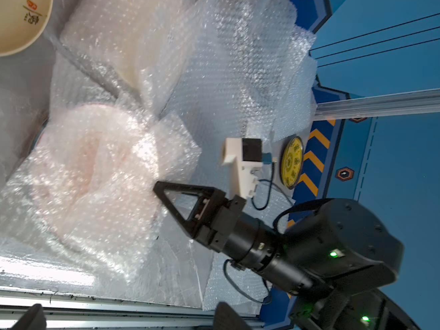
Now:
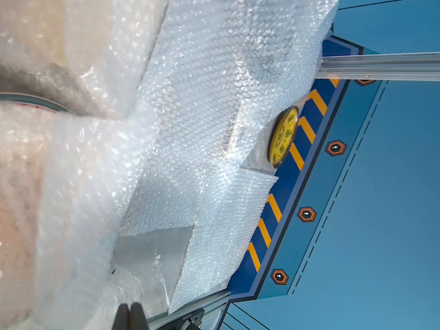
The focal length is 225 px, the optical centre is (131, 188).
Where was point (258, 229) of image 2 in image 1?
hidden
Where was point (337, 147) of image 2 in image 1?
[346, 173]
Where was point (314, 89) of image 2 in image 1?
[315, 129]
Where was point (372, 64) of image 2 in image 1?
[360, 105]
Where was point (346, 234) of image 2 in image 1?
hidden
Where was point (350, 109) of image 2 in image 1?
[350, 141]
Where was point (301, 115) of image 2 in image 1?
[307, 150]
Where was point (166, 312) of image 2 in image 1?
[199, 308]
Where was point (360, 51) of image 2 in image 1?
[347, 96]
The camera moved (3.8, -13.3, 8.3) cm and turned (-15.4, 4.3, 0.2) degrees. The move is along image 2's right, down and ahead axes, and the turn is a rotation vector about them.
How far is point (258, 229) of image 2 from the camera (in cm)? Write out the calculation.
In image 1: hidden, so can't triangulate
Estimated depth ≈ 74.7 cm
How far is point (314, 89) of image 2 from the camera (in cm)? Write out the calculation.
In image 1: (315, 129)
Lens distortion: small, but non-square pixels can throw off triangulation
Estimated depth ≈ 69.9 cm
